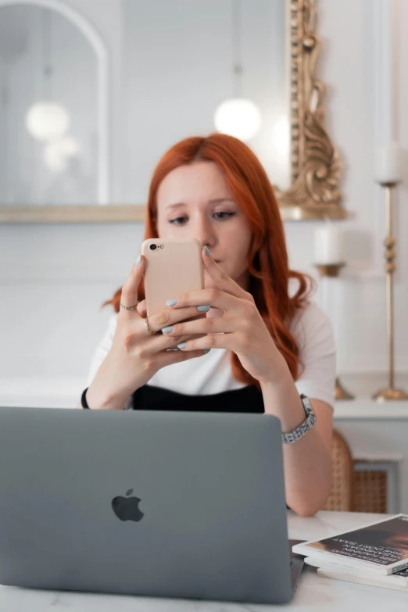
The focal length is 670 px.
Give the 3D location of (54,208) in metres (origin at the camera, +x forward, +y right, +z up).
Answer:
(2.21, -0.49, 0.32)

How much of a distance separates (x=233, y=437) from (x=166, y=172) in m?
0.90

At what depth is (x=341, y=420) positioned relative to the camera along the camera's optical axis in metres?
1.94

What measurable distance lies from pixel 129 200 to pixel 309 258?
0.63 metres

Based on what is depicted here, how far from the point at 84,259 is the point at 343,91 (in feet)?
3.32

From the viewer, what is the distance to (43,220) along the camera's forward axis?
2213 mm

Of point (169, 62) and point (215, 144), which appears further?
point (169, 62)

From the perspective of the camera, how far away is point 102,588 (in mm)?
761

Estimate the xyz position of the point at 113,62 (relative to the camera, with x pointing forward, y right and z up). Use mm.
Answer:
(2195, -296, 798)

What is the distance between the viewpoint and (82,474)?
2.34ft

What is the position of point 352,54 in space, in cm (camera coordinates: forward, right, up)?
(217, 48, 82)

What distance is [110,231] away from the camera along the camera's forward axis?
7.34 ft

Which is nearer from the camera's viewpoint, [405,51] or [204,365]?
[204,365]

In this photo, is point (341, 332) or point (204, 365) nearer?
point (204, 365)

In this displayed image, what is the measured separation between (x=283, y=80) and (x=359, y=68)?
0.25 metres

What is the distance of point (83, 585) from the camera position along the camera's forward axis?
0.76 meters

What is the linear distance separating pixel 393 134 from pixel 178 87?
71cm

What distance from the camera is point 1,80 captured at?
2.24 meters

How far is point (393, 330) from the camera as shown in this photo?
213cm

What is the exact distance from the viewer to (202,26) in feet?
7.14

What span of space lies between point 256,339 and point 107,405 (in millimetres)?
312
